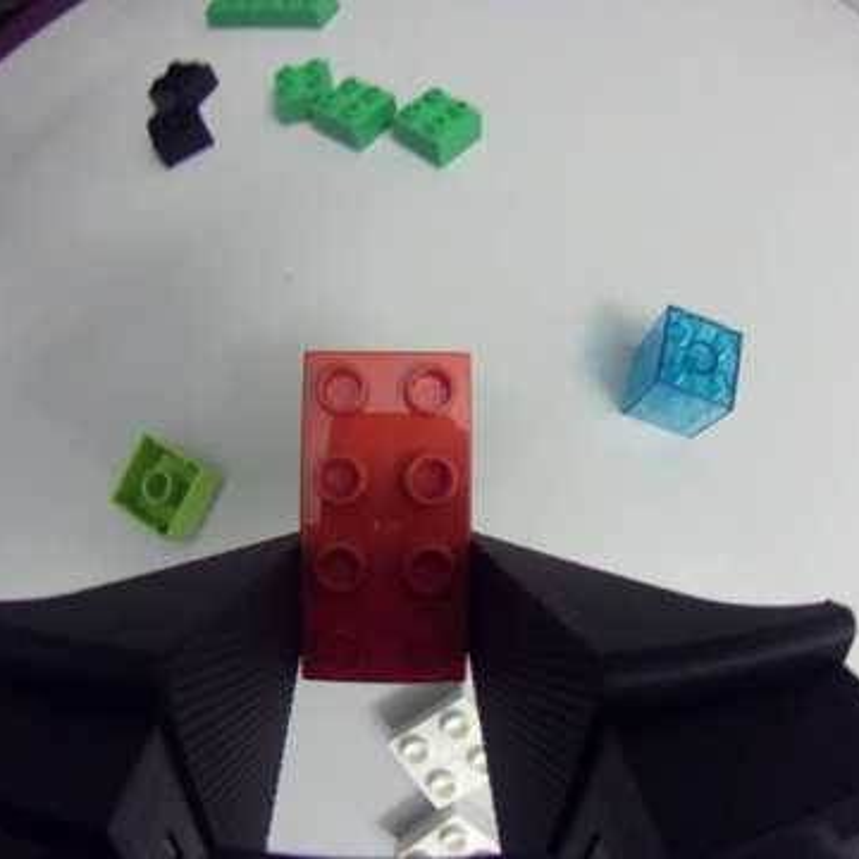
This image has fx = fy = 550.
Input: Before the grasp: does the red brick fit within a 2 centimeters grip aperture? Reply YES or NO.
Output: NO
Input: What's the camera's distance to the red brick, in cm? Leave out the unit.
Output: 9.6
